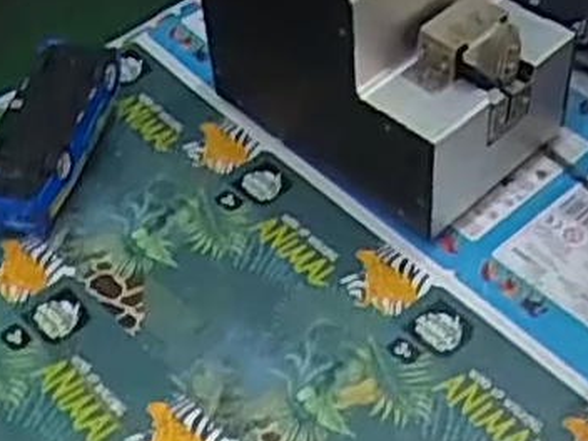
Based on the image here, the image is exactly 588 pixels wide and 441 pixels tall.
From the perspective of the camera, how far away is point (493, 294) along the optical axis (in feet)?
1.74

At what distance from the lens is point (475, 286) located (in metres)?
0.54

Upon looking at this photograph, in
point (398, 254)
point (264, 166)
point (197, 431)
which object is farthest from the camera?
point (264, 166)

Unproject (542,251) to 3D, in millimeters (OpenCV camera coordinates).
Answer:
(137, 17, 545)

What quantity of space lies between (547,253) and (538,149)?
80mm

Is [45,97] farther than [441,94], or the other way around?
[45,97]

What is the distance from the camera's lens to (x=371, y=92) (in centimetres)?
51.7

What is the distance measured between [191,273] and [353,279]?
9.2 centimetres

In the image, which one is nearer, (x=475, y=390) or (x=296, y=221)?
(x=475, y=390)

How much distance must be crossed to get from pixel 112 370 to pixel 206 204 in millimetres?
121

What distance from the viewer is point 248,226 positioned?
58.0cm

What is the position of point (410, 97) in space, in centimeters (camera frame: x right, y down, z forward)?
(6.1, -6.5, 52.1)

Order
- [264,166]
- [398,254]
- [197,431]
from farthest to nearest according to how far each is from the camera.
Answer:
[264,166] → [398,254] → [197,431]

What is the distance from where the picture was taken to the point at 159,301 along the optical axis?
54.7 centimetres

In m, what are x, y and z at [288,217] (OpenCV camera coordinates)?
(-0.003, -0.002, 0.581)

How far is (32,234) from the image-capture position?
0.58 m

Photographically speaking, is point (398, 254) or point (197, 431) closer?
point (197, 431)

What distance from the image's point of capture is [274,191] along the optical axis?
1.954ft

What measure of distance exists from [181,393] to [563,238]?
0.22 metres

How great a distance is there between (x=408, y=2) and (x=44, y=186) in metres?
0.23

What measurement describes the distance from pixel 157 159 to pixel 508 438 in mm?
274

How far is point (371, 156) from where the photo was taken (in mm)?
543

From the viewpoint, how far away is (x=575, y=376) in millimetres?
496
